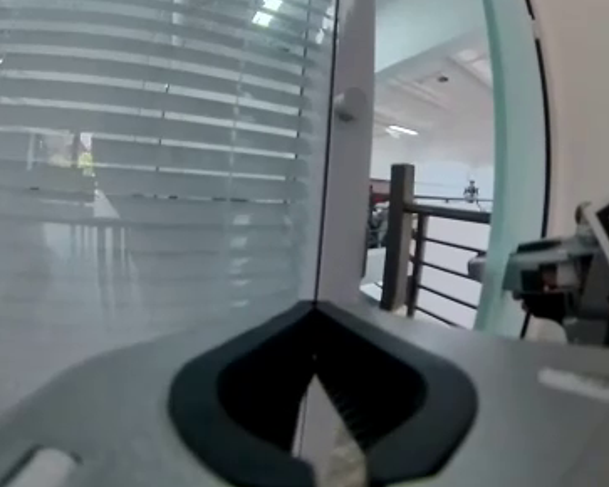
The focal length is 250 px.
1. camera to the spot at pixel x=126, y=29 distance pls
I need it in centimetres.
11.6 centimetres
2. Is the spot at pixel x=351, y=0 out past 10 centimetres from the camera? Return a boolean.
true
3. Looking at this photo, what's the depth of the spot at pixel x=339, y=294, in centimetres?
25.0 centimetres
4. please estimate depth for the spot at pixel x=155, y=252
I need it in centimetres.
17.5 centimetres
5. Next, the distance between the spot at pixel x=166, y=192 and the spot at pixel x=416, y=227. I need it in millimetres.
1760 millimetres
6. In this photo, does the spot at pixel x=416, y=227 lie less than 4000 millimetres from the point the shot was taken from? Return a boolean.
true
